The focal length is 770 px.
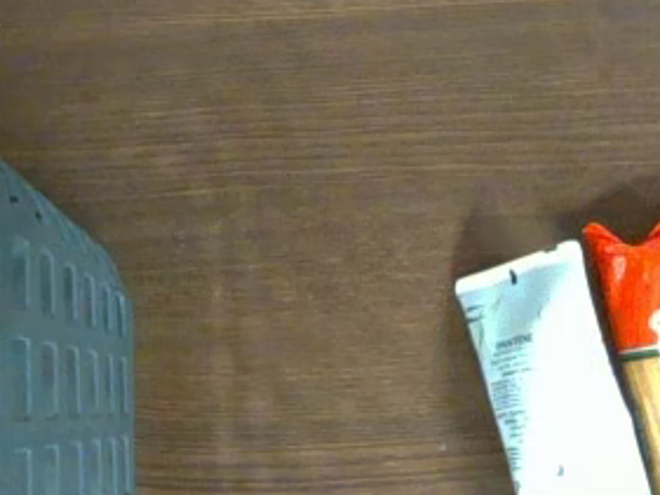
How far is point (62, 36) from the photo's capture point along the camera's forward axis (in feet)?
1.585

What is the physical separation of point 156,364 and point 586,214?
0.821ft

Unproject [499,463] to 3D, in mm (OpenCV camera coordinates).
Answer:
(87, 110, 393)

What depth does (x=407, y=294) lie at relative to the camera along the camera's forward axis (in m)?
0.417

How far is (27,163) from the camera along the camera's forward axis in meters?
0.468

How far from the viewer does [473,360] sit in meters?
0.405

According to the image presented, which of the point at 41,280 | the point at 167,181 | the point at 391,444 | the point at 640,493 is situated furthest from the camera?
the point at 167,181

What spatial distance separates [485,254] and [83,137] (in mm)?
250

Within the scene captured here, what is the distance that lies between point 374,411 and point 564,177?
165mm

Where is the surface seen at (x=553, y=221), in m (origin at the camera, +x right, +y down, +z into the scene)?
(0.123, -0.014, 0.413)

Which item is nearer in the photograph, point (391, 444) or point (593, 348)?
point (593, 348)

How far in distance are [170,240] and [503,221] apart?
0.621ft

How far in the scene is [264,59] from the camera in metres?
0.459

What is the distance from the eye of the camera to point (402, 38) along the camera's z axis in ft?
1.469

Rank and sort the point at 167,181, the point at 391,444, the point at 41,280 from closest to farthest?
1. the point at 41,280
2. the point at 391,444
3. the point at 167,181

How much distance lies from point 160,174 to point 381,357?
0.168 m

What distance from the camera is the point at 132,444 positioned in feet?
1.367

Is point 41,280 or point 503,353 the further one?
point 503,353

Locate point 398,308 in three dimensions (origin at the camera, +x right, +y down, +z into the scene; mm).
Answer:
(37, 33, 416)

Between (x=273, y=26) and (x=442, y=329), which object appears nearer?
(x=442, y=329)

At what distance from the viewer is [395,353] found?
41.2 cm

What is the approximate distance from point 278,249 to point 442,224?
9.3 centimetres

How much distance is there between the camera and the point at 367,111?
44.2cm
